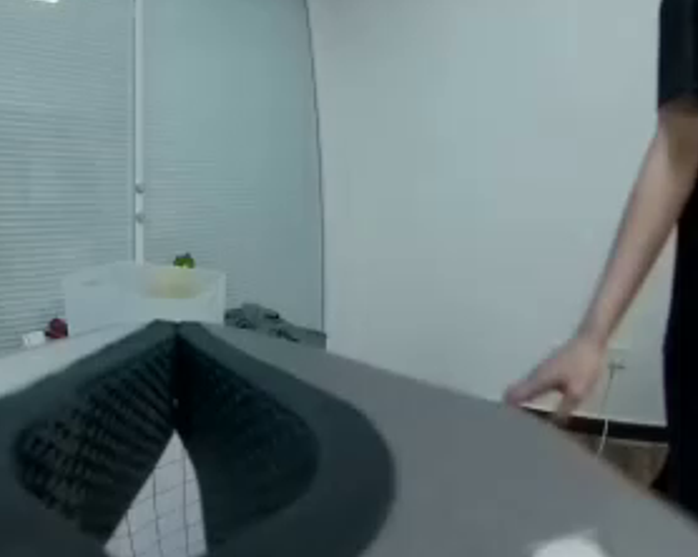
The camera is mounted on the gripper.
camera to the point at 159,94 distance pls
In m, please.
Approx. 1.162 meters
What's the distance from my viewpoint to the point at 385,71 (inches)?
Approx. 79.6 inches
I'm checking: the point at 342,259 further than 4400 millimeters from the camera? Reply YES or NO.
NO
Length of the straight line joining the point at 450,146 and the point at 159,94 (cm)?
Approx. 145.6 centimeters
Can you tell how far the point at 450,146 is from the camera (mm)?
Approx. 1969 millimeters
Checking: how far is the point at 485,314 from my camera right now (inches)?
Approx. 81.1 inches
